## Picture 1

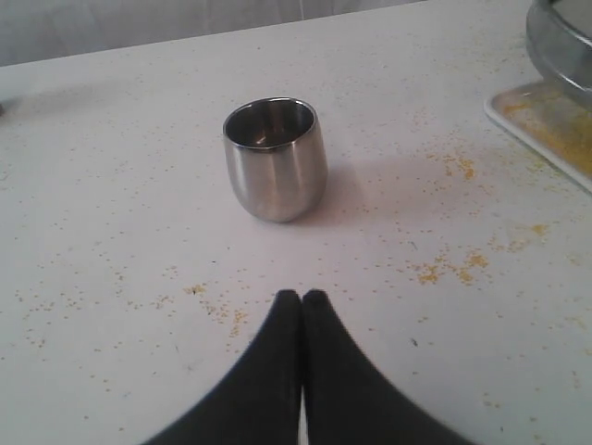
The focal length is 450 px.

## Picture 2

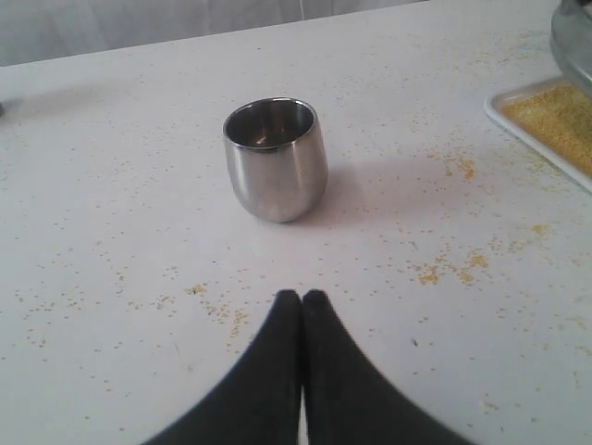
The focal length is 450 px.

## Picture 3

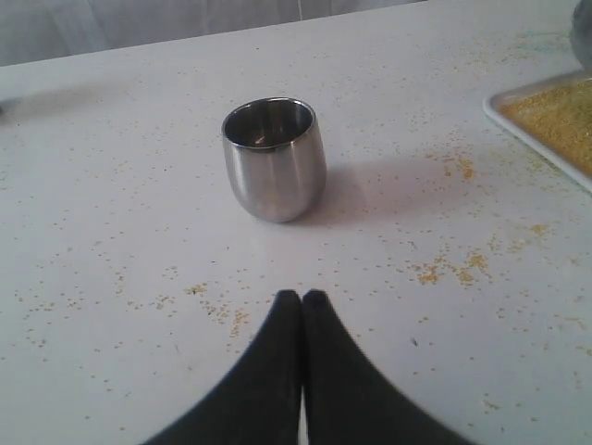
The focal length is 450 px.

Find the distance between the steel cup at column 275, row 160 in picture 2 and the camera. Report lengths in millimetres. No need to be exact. 305 millimeters
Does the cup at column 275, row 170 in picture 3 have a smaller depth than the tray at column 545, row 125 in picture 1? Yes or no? yes
